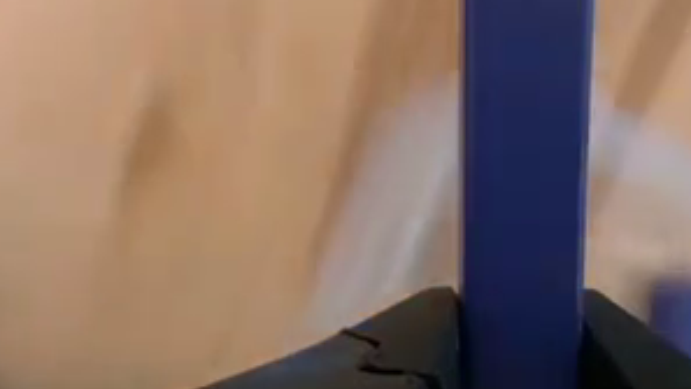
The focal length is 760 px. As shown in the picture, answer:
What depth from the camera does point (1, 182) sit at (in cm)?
20.5

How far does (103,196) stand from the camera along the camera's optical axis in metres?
0.211

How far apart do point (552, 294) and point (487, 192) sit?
1.3 centimetres

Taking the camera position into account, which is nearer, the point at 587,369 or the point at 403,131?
the point at 587,369

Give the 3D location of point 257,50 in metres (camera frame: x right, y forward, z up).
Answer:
(-0.023, 0.211, 0.039)

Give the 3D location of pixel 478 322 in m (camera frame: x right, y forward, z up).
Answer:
(0.015, 0.082, -0.014)

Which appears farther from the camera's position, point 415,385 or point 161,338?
point 161,338

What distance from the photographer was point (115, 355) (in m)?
0.222

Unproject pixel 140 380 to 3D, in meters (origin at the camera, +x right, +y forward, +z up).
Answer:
(-0.058, 0.225, -0.054)

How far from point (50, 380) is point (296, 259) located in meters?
0.075

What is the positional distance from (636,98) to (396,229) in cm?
9.1

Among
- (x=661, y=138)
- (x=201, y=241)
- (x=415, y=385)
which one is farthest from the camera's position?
(x=661, y=138)

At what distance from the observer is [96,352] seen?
0.220 meters

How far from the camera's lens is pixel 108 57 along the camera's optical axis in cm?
20.3

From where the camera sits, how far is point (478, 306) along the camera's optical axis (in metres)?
0.081

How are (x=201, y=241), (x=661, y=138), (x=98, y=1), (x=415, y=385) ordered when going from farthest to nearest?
(x=661, y=138), (x=201, y=241), (x=98, y=1), (x=415, y=385)

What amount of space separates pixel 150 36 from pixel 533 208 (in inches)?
5.90

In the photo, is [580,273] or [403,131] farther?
[403,131]

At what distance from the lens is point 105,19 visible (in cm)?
20.1

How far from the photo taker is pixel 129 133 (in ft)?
0.684

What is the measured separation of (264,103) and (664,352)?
0.153m

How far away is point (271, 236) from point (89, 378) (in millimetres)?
64

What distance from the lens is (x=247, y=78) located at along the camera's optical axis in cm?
21.2
